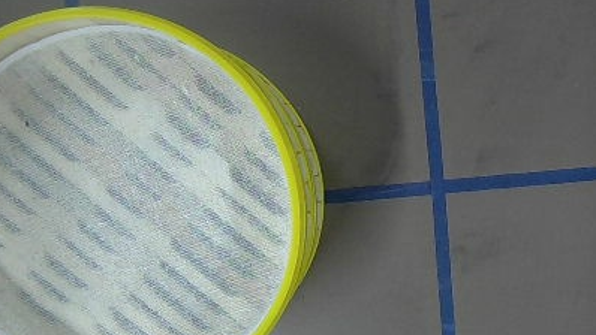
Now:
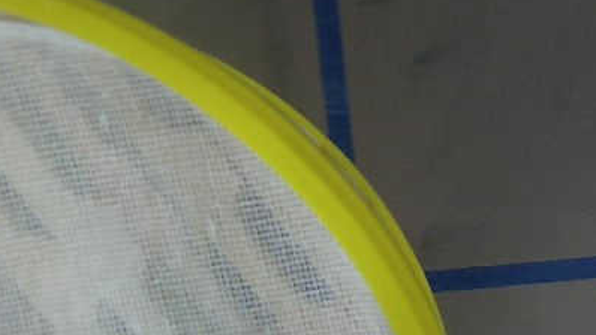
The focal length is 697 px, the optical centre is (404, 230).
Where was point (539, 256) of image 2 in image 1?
[549, 167]
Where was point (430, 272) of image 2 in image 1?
[483, 177]
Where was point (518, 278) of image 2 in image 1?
[536, 181]
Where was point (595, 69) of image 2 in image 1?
[579, 54]
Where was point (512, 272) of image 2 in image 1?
[532, 177]
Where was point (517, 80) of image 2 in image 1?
[534, 60]
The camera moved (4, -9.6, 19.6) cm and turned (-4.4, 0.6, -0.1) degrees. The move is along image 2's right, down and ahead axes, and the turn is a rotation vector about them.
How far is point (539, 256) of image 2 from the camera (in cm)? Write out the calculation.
Match in image 1: (549, 167)
Lens distortion: small
Without the rotation = (549, 167) rotated by (4.4, -0.6, 0.1) degrees = (543, 113)
Shift in y = 113 - 256 = -143 px
Pixels from centre = 113 - 230 = -117 px
Depth = (focal length · move down - pixels from centre · move ahead) / shift = (697 · (-9.6) - (-117) · 19.6) / (-143) = (-6691.2 - (-2293.2)) / (-143) = -4398 / (-143) = 30.8 cm
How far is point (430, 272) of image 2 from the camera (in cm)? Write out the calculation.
Match in image 1: (483, 177)
Lens distortion: small
Without the rotation = (483, 177) rotated by (4.4, -0.6, 0.1) degrees = (476, 123)
Shift in y = 123 - 272 = -149 px
Pixels from centre = 123 - 230 = -107 px
Depth = (focal length · move down - pixels from centre · move ahead) / shift = (697 · (-9.6) - (-107) · 19.6) / (-149) = (-6691.2 - (-2097.2)) / (-149) = -4594 / (-149) = 30.8 cm
